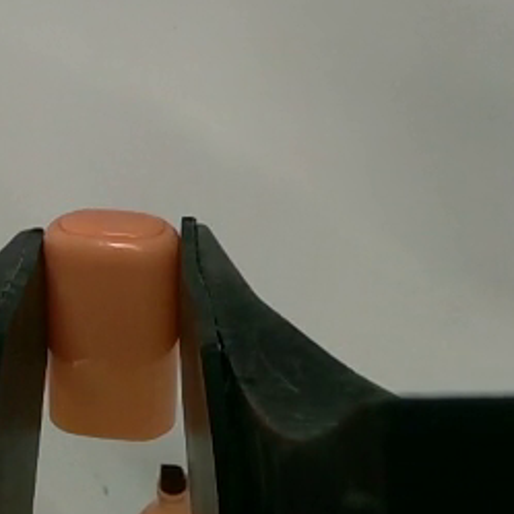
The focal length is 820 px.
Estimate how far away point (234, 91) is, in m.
0.428
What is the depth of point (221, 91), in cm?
43.2
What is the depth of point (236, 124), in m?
0.419
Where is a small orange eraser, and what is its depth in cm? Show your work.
Pixel: (110, 261)
Edges: (111, 211), (111, 438)
Apparent size = 438 - 211 = 227 px
Actual size ≈ 3.9 cm
Distance = focal length × actual size / apparent size = 820 × 3.9 / 227 = 14.1 cm
